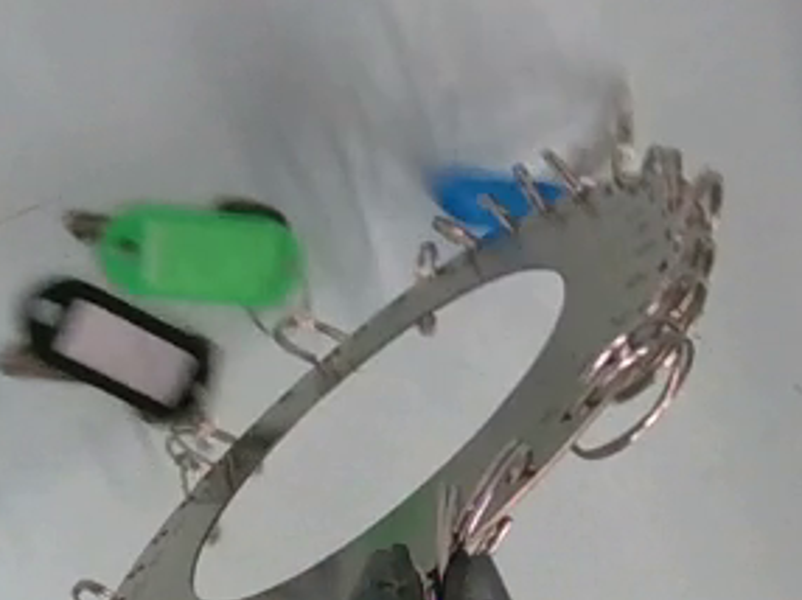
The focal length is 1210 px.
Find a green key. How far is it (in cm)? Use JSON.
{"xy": [217, 256], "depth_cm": 28.2}
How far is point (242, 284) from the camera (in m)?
0.29
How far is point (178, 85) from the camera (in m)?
0.29
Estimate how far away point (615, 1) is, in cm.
31.2
